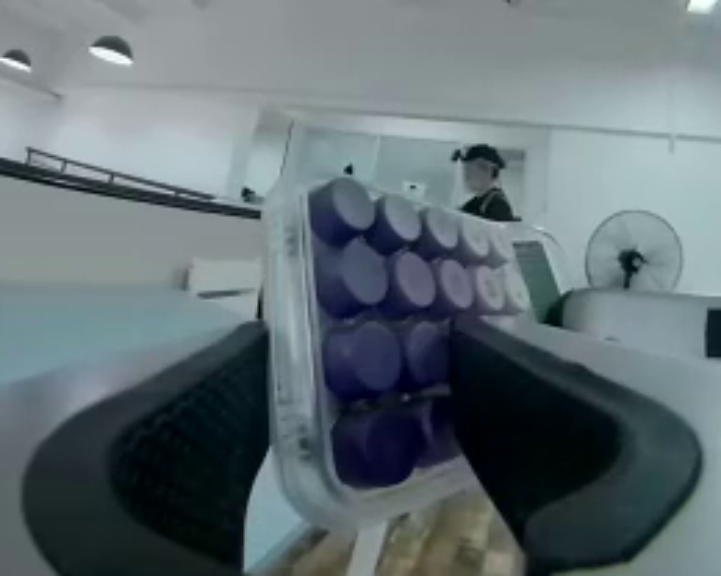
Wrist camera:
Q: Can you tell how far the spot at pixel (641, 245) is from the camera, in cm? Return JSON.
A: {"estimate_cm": 293.2}
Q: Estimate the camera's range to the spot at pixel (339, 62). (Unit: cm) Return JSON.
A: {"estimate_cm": 391.4}
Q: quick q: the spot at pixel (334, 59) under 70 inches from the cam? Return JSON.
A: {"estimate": false}
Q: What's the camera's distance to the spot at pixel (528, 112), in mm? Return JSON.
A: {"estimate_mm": 3355}
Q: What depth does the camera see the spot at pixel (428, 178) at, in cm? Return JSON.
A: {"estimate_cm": 550.1}
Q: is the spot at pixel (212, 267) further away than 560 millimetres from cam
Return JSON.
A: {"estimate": true}
